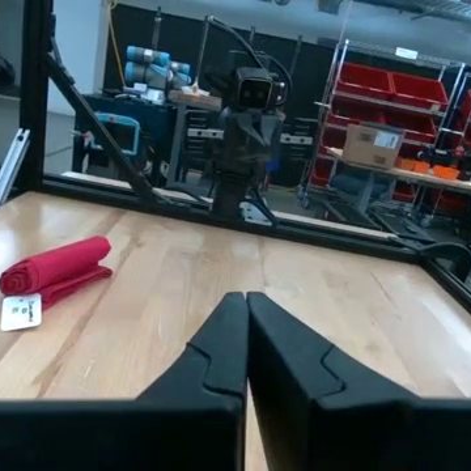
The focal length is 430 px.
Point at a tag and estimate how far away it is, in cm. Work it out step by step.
Position in the image: (20, 312)
Edge pixels: (0, 314), (40, 310)
Size in the image = √((40 - 0)² + (314 - 310)²) = 40 px
Actual size ≈ 3.4 cm
Distance from the camera = focal length · actual size / size in the image = 430 · 3.4 / 40 = 36.5 cm
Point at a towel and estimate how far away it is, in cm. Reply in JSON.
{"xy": [56, 268], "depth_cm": 42.4}
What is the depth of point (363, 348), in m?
0.434
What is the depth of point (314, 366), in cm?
6.8
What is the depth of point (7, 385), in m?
0.297
